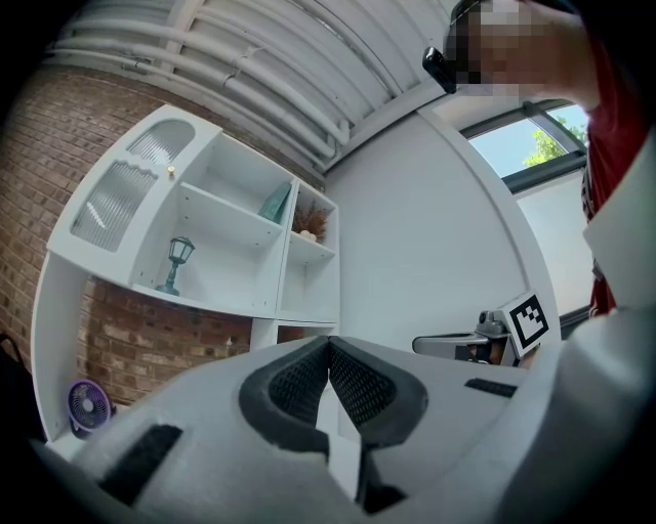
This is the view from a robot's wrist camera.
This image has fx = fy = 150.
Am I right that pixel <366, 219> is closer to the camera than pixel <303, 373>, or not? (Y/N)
N.
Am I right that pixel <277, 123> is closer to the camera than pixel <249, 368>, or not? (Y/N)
N.
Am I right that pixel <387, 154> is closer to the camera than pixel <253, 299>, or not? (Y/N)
N.
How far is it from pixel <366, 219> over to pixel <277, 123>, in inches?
40.3
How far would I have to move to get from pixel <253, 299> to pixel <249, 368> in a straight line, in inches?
24.3
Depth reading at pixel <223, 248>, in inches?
23.9
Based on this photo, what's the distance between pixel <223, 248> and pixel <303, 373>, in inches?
27.6
